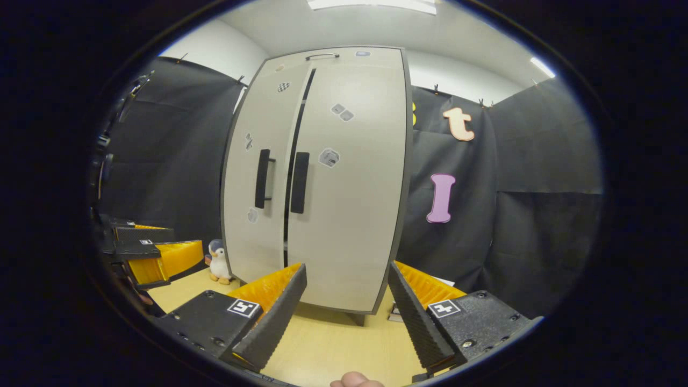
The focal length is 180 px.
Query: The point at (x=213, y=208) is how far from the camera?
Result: about 0.778 meters
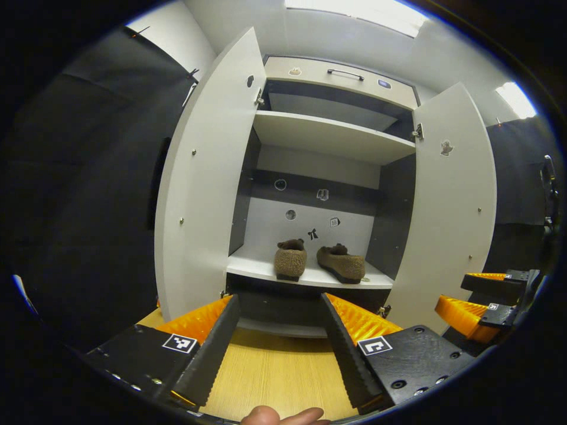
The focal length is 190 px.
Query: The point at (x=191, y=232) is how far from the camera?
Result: about 0.249 meters
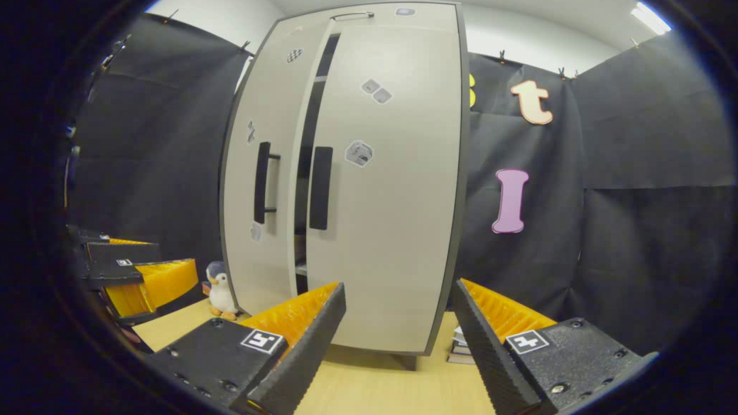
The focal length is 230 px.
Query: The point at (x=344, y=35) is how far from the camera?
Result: about 0.344 meters
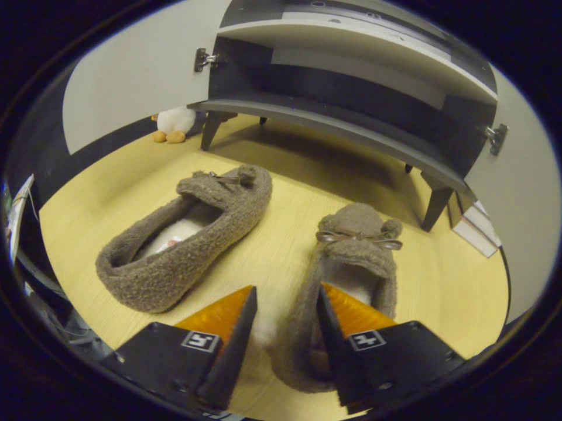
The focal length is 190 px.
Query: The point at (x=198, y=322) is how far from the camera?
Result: about 0.086 meters
